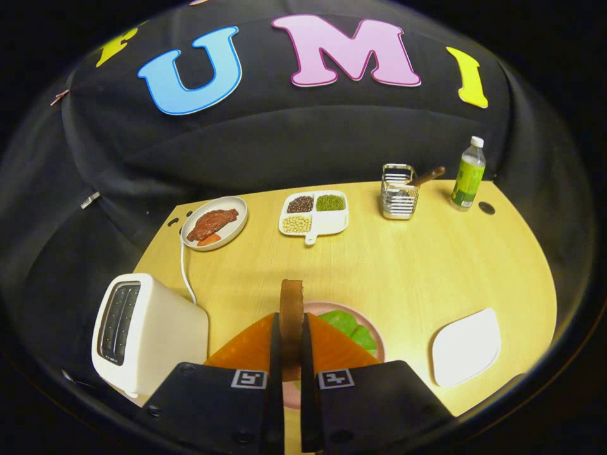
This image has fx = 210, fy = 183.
Please verify whether the lens is less than 5 inches from the pink plate at 370,328. Answer in JSON.
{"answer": false}
i need the depth for the point at 386,200
Measure in inches. Answer in JSON.
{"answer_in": 16.8}
Would you say the point at 466,236 or the bread slice at 291,309 is farther from the camera? Answer in JSON.
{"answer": "point at 466,236"}
Ranking the point at 395,143 and the point at 470,243 by distance from the camera, which comes out farther? Answer in JSON.
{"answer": "point at 395,143"}
From this vantage point, how far off is the point at 316,175, in inches? Answer in JSON.
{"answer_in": 24.8}
What's the depth to the point at 215,325, in inches? Answer in JSON.
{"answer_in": 12.3}
